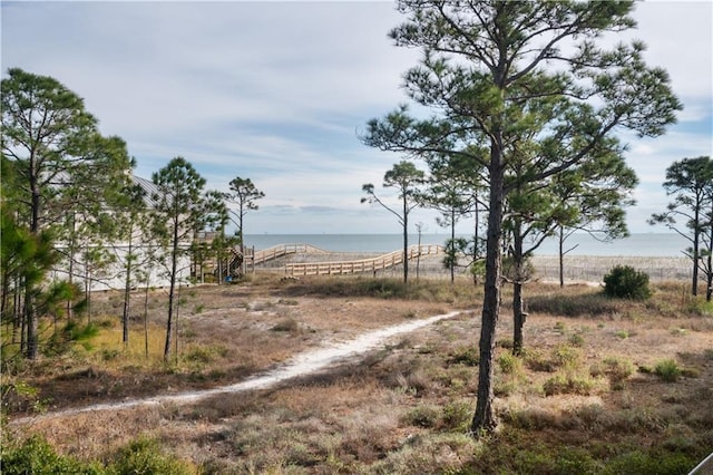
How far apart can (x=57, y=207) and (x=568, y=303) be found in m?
21.6

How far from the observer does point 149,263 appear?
1431cm

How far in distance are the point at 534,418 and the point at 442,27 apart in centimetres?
704

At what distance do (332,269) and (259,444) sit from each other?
36047 mm

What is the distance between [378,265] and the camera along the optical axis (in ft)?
157

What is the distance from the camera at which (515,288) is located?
13.4 m

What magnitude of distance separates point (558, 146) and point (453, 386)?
5836 mm

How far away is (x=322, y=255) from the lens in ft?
207

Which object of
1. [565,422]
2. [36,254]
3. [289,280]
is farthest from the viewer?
[289,280]

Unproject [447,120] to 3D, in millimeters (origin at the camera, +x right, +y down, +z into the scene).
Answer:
(1563, -2004, 7867)

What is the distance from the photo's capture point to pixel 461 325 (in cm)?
1922

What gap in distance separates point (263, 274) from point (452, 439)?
3438 centimetres

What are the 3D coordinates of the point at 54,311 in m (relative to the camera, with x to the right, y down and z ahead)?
(-3.07, 0.75, 4.63)

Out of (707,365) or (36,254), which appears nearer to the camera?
(36,254)

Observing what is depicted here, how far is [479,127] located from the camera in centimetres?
770

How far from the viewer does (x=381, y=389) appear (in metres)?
10.6

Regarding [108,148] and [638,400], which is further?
[108,148]

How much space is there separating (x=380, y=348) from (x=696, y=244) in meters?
19.8

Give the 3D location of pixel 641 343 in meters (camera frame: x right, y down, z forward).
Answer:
(9.07, 3.39, 14.56)

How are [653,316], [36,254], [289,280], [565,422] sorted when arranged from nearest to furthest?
1. [36,254]
2. [565,422]
3. [653,316]
4. [289,280]

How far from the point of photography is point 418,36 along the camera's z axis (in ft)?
25.4

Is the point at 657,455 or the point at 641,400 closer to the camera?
the point at 657,455

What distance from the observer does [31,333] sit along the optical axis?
7.16 metres
